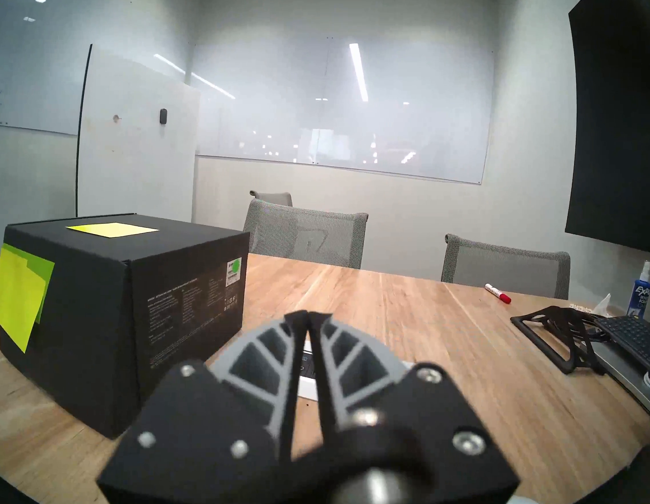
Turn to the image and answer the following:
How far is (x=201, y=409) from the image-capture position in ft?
0.198

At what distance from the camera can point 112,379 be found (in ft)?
0.624

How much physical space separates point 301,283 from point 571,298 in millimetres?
1130

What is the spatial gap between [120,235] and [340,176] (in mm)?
2377

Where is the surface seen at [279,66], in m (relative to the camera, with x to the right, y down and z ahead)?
(-0.421, -1.762, 2.441)

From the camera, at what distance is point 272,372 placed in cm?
8.1

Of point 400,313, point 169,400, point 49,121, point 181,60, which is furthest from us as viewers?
point 181,60

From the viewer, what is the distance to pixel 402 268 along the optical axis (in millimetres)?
2547

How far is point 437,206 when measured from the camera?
2404 millimetres

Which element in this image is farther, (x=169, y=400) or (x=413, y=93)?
(x=413, y=93)

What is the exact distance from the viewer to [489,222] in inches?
81.56

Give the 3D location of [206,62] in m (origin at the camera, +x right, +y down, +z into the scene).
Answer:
(-1.220, -1.974, 2.552)

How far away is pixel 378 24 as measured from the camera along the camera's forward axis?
222.0 cm

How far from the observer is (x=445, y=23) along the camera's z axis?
2.114 metres

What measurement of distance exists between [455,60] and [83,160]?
2.988 m

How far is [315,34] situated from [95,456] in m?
3.079

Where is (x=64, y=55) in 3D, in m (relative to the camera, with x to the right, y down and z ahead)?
(-1.746, -1.321, 1.314)

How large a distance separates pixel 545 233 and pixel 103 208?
106.93 inches

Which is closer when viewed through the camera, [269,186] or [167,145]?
[167,145]

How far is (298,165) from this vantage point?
2568 mm

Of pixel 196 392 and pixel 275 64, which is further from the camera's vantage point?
pixel 275 64

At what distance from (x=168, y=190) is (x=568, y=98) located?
2875 mm

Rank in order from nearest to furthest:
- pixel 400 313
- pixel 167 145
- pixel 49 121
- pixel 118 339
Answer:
pixel 118 339, pixel 400 313, pixel 49 121, pixel 167 145
